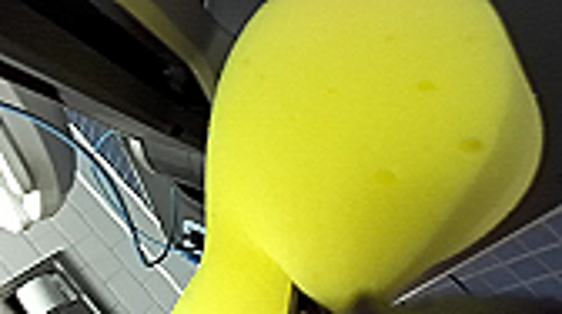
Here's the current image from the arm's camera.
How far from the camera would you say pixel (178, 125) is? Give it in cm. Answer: It's 18.0 centimetres away.
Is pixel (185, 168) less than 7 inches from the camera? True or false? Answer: False
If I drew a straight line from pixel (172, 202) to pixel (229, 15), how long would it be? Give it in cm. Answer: It comes to 27.5 centimetres.
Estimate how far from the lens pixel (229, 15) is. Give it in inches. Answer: It's about 13.5 inches away.
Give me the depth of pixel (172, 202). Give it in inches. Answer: 17.5 inches.
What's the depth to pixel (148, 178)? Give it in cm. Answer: Its depth is about 45.8 centimetres.
